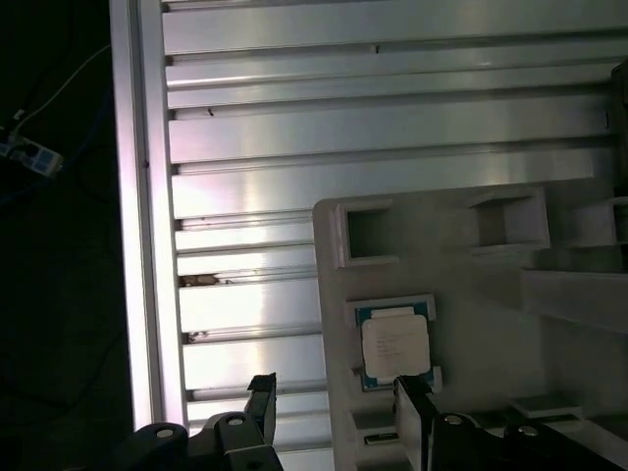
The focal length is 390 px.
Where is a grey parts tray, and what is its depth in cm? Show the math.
Pixel: (452, 249)
Edge pixels: (462, 189), (480, 410)
Apparent size = √((480 − 462)² + (410 − 189)²) = 222 px
Actual size ≈ 15.4 cm
Distance = focal length × actual size ÷ apparent size = 390 × 15.4 ÷ 222 = 27.1 cm
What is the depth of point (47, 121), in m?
1.082
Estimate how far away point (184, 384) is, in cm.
26.8
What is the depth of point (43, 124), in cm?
108.1
